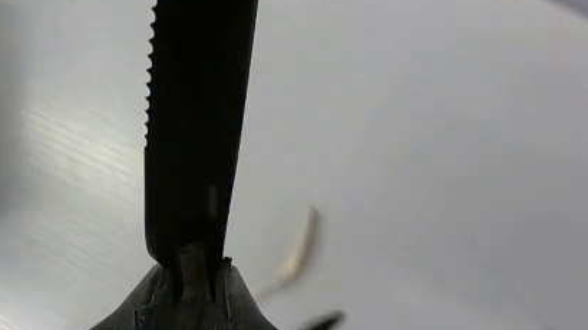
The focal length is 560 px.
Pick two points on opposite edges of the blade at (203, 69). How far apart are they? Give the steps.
Real size ≈ 1.7 cm
Edge pixels: (153, 64), (247, 75)
Size in the image = √((247 − 153)² + (75 − 64)²) = 95 px
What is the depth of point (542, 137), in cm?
36.9
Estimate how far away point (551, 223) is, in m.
0.37
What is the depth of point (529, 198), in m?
0.37
